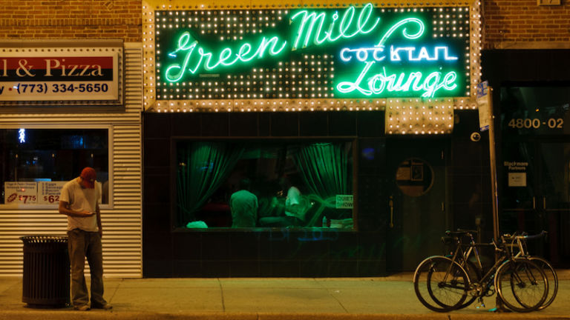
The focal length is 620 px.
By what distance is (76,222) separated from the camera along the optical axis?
7.87 meters

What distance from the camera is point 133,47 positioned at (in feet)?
34.4

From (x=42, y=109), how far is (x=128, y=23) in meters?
2.05

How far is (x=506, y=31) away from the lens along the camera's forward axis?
10.6 meters

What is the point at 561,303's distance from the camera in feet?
27.7

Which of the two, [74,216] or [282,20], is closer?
[74,216]

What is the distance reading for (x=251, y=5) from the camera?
10.6m

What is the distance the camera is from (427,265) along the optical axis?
788 cm

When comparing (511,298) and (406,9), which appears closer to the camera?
(511,298)

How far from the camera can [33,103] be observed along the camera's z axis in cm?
1041

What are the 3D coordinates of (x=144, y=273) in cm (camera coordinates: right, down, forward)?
(-236, 191, 1037)

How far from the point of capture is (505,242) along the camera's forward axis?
8.17 m

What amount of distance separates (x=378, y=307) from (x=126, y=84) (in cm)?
557

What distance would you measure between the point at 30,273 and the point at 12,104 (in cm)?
377

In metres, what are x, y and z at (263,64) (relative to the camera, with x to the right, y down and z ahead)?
(-0.37, -1.62, 10.51)

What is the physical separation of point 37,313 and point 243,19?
5.73 meters

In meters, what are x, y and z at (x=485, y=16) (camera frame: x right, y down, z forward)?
(3.44, -2.47, 10.60)

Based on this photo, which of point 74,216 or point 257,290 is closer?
point 74,216

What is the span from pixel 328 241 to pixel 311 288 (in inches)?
45.2

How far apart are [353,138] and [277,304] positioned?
11.1ft

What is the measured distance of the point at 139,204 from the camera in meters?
10.4
